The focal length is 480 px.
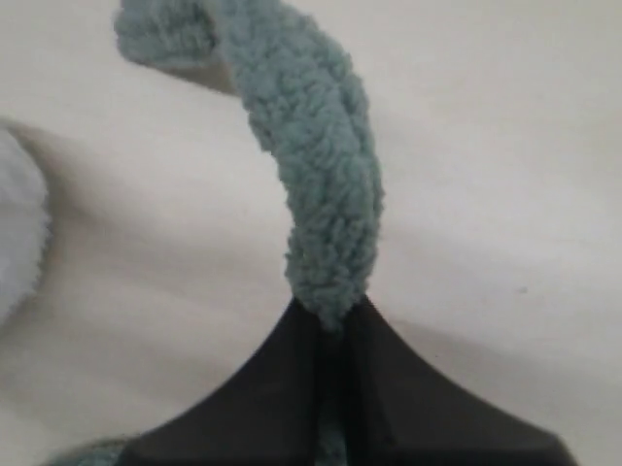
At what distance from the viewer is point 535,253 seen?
0.21 m

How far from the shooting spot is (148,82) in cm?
24.3

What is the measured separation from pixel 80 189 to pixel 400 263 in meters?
0.17

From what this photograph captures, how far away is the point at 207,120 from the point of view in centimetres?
23.8

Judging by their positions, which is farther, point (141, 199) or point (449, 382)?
point (141, 199)

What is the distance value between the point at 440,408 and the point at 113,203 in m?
0.22

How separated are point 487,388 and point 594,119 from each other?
5.03 inches

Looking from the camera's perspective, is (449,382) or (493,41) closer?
(449,382)

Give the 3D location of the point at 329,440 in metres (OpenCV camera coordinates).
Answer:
(0.004, 0.050, 0.106)

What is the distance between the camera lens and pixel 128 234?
0.24m

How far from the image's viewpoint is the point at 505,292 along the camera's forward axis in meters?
0.22

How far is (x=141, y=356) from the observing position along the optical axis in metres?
0.24

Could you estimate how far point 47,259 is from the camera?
24.8 cm

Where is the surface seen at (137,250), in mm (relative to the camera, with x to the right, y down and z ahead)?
(-87, 19, 242)

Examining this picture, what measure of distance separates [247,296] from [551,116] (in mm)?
162

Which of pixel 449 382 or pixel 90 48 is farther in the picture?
pixel 90 48

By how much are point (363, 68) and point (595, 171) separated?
11.2 cm

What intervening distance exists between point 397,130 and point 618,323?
0.13 metres

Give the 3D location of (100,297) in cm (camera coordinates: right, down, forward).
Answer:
(-10.6, 4.2, 24.4)

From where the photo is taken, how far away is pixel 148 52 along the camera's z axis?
0.769 ft

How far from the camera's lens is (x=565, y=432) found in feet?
0.69

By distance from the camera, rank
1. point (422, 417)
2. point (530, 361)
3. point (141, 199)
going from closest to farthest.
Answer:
1. point (422, 417)
2. point (530, 361)
3. point (141, 199)

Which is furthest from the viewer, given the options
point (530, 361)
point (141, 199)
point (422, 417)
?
point (141, 199)
